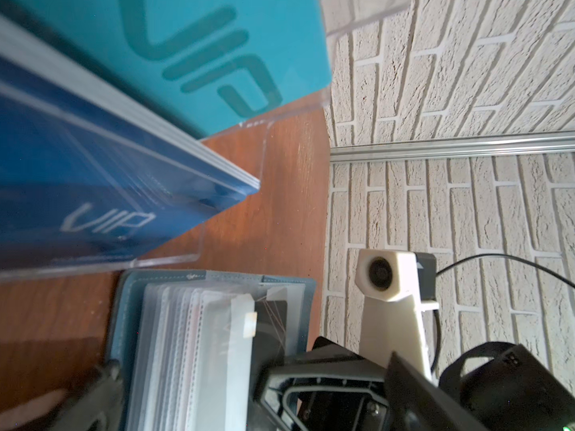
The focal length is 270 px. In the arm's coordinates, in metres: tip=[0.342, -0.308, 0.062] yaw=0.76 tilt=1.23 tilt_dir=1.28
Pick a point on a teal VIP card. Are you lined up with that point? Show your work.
Teal VIP card: pixel (212, 39)
Going straight down, the gripper lands at: (194, 360)
Error right in the picture ~ -0.042 m, ignoring height (the point only appears right of the landing spot because of the viewpoint)
Error up in the picture ~ 0.083 m
Picture right, in the arm's axes = (cos(yaw), sin(yaw)) = (cos(0.76), sin(0.76)) = (0.725, 0.689)
Picture up, in the arm's axes = (-sin(yaw), cos(yaw)) = (-0.689, 0.725)
Move = error right * picture right + error up * picture up = -0.042 * (0.725, 0.689) + 0.083 * (-0.689, 0.725) = (-0.088, 0.031) m
Goal = tip + move = (0.342, -0.308) + (-0.088, 0.031) = (0.254, -0.277) m
Length of the move = sqrt((-0.088)**2 + 0.031**2) = 0.093 m
Lined up (within 0.02 m)? 0.093 >= 0.02, so no
